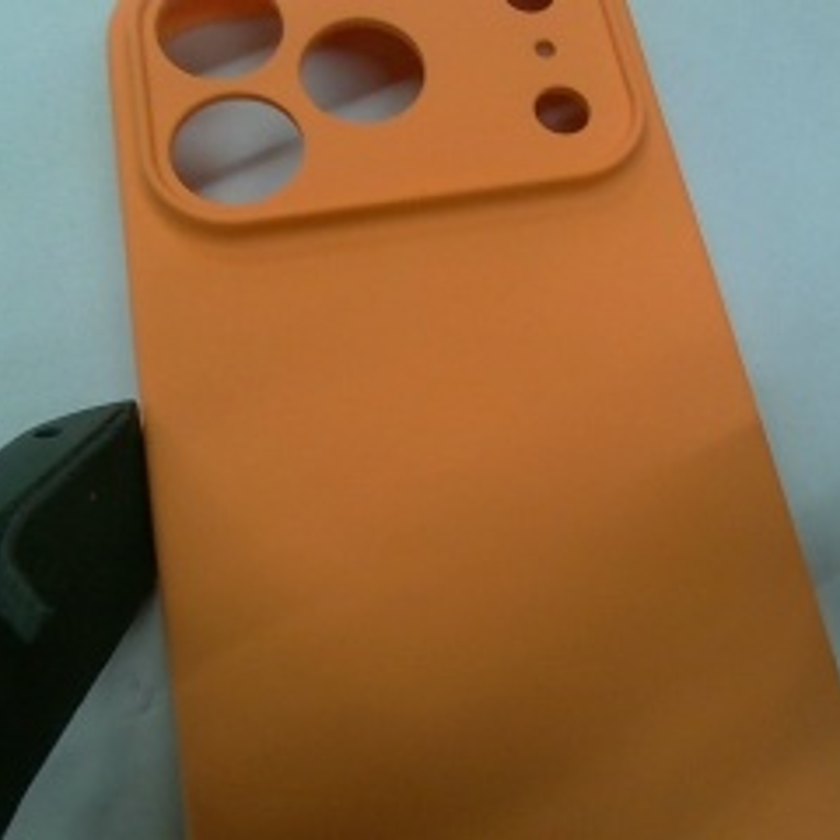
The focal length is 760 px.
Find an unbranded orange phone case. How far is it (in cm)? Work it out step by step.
Position in the image: (470, 526)
Endpoints: (153, 457), (752, 394)
Apparent size = √((752 - 153)² + (457 - 394)²) = 602 px
True size ≈ 7.3 cm
Depth = focal length × true size / apparent size = 760 × 7.3 / 602 = 9.2 cm
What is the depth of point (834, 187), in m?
0.118
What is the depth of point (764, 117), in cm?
12.1
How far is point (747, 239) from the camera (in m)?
0.115
